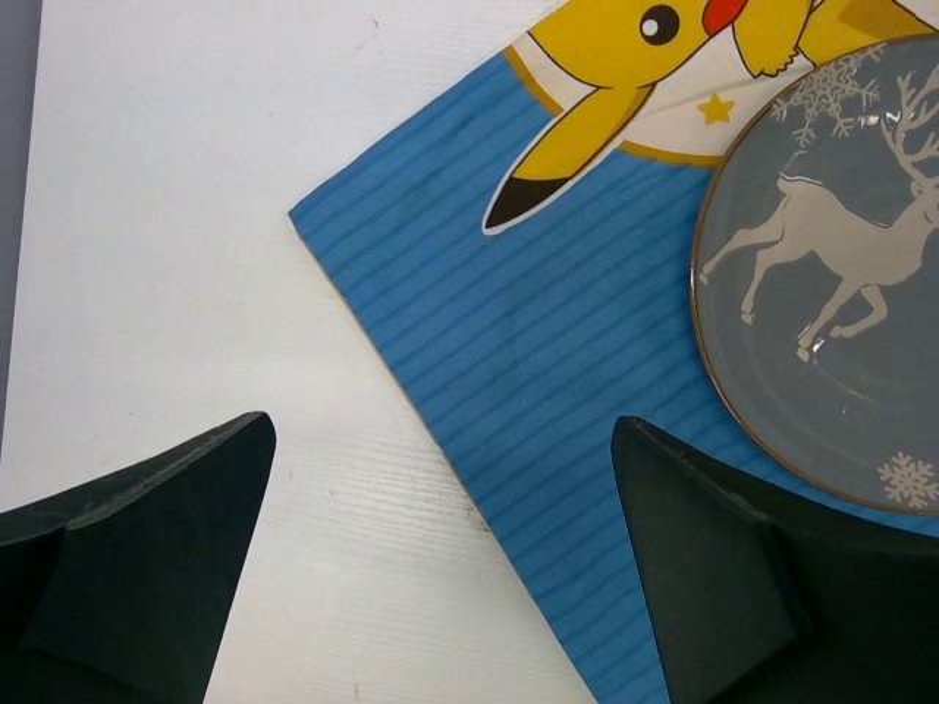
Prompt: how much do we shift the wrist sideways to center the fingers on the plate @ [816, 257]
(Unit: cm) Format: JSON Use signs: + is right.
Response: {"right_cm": 17.1}

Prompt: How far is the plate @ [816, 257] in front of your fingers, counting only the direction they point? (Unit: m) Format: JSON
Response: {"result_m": 0.127}

